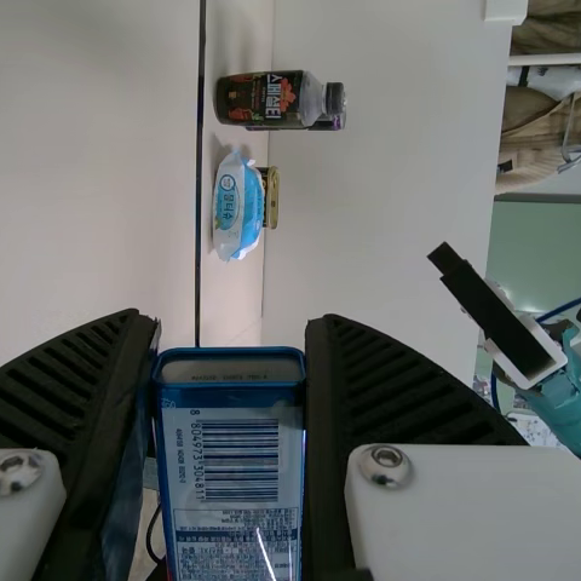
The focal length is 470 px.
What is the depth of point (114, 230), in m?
0.435
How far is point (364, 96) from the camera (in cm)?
80.4
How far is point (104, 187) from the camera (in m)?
0.416
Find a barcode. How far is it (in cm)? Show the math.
Location: (241, 447)
Endpoints: (205, 460), (279, 460)
Span in pixels = 279 - 205 = 74 px
True span ~ 1.8 cm
Depth = focal length * true span / span in pixels = 470 * 1.8 / 74 = 11.4 cm
